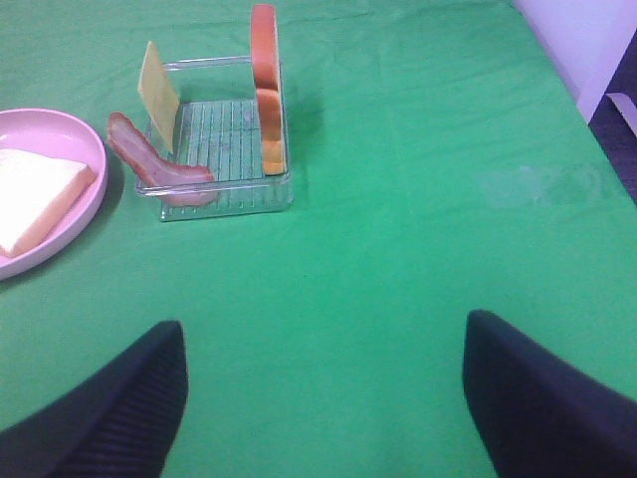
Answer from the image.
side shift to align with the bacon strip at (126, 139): Left 0.15m
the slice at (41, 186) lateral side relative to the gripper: Left
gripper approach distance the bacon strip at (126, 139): 0.32m
